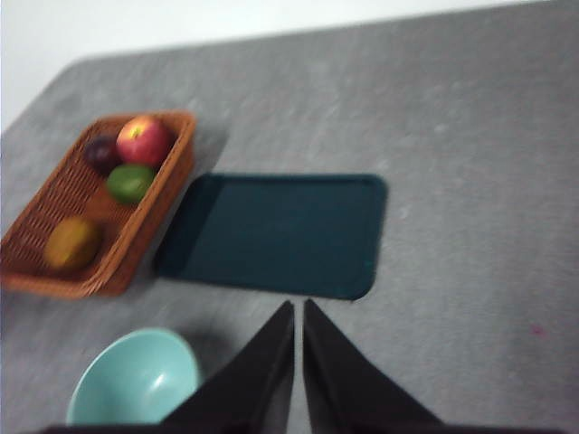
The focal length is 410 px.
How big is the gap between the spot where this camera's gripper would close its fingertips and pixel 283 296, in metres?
0.308

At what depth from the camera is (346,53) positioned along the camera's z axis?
660mm

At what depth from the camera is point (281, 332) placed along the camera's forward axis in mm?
99

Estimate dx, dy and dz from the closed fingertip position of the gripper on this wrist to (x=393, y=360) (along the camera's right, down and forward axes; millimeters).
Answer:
(84, 97, 236)

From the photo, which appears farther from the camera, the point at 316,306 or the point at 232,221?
the point at 232,221

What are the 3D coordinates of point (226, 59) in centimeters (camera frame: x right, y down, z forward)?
(-12.9, -29.0, 75.7)

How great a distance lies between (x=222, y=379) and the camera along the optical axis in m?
0.080

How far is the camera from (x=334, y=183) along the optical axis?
49.7 cm

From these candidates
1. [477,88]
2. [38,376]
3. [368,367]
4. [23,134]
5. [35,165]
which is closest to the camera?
[368,367]

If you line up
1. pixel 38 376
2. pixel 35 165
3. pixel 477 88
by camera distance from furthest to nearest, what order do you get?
pixel 35 165
pixel 477 88
pixel 38 376

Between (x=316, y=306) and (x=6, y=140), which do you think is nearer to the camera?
(x=316, y=306)

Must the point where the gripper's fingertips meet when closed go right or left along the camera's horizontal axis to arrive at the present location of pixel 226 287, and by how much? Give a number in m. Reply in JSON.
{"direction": "left", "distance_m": 0.079}

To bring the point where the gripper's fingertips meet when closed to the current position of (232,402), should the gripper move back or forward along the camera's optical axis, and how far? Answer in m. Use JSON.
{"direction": "back", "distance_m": 0.051}

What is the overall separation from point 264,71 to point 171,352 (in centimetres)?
48.7

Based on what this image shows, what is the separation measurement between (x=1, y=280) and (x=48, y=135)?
1.302 ft

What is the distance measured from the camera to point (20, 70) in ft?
3.299

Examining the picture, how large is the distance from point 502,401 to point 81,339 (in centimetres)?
42.7

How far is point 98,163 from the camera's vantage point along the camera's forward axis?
56.3 centimetres

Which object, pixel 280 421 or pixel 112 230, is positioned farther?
pixel 112 230

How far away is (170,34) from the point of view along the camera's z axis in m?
0.825

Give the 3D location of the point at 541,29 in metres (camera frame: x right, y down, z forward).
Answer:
(0.339, -0.259, 0.565)

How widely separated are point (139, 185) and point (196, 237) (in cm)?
9.9

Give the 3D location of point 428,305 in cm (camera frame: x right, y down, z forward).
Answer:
(12.2, 8.3, 38.0)

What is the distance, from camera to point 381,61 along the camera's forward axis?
0.622 meters

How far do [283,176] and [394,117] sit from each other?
0.167m

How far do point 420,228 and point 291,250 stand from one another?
140 millimetres

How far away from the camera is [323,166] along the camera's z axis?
1.713 feet
